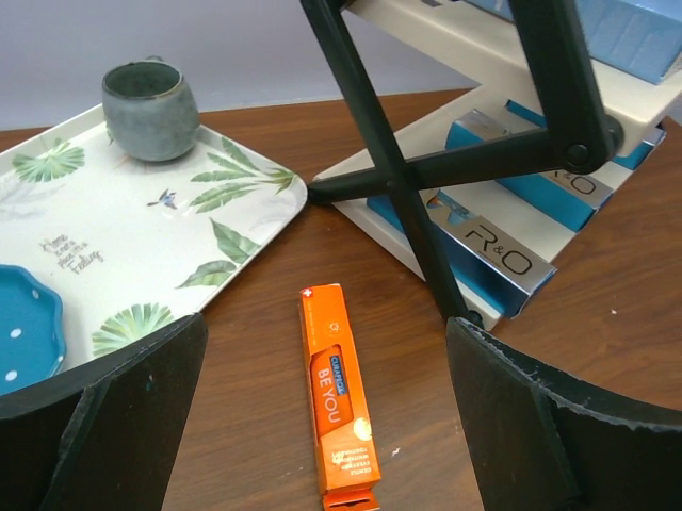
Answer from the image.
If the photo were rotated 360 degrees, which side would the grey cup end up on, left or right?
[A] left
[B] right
A
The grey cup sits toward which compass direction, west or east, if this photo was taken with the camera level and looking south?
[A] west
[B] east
B
